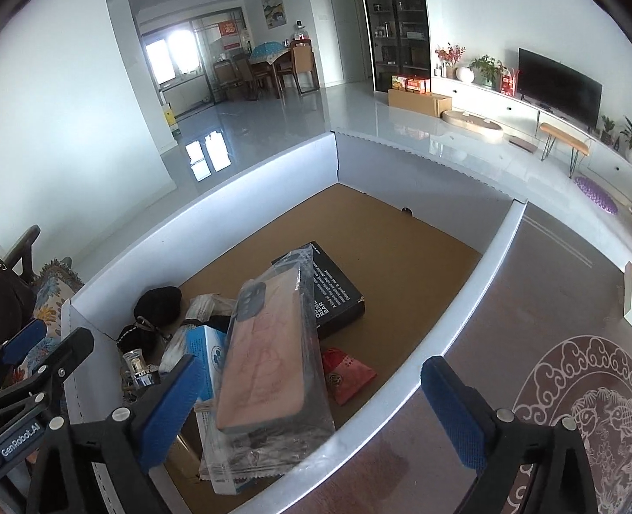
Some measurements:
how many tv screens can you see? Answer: there's just one.
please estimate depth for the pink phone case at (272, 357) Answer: 17.1 centimeters.
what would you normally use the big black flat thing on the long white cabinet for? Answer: it's for watching shows and movies.
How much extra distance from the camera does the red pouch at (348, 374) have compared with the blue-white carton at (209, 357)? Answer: 4.2 centimeters.
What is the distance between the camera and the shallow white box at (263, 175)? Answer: 35.8 centimeters.
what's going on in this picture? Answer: gripper jaws are held around an open white-sided box with a few small items in it, with a bright living and dining area behind.
